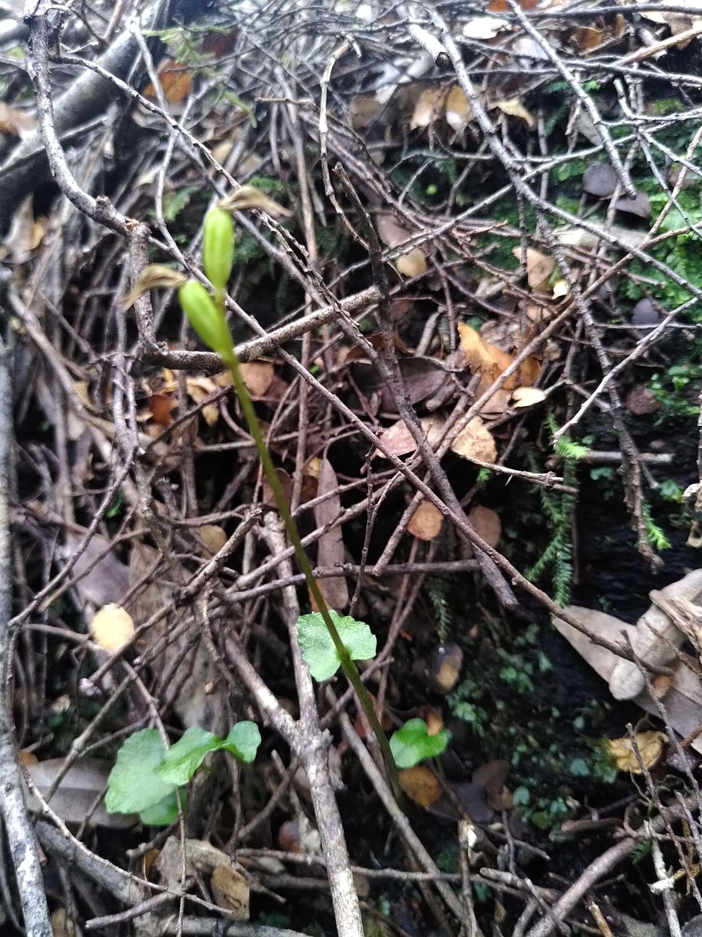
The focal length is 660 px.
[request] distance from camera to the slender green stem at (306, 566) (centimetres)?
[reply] Maybe 11.8 centimetres.
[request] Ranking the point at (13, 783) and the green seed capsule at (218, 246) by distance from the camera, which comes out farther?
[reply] The point at (13, 783), it's more distant.
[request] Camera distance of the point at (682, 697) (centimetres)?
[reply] 16.8 centimetres or so.
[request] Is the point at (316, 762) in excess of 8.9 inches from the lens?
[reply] No
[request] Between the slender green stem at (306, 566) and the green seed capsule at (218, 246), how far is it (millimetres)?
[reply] Straight line: 56 millimetres.
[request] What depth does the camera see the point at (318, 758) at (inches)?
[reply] Roughly 6.4 inches.
